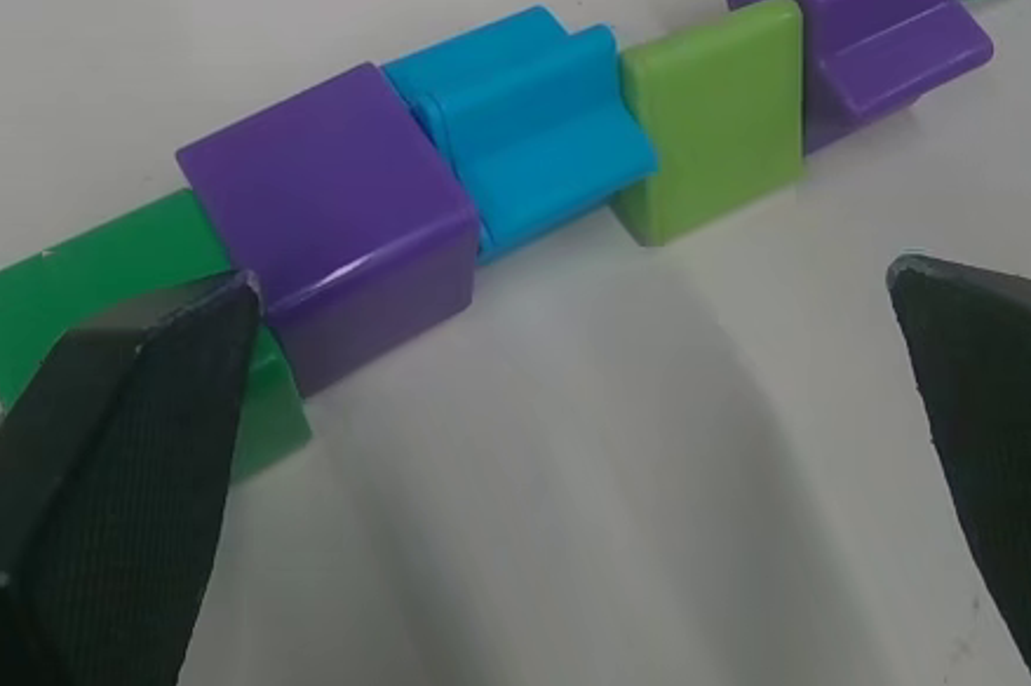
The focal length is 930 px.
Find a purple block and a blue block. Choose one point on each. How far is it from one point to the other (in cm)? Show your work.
Purple block: at (329, 196), depth: about 12.6 cm
Blue block: at (517, 97), depth: about 13.8 cm
Gap across the image: about 3.0 cm
Depth gap = 13.8 - 12.6 = 1.2 cm
Distance = sqrt(gap across the image^2 + depth gap^2) = sqrt(3.0^2 + 1.2^2) = 3.2 cm
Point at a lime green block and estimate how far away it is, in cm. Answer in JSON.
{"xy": [710, 90], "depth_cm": 14.8}
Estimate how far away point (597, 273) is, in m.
0.158
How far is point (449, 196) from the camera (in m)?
0.128
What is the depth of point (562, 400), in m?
0.146
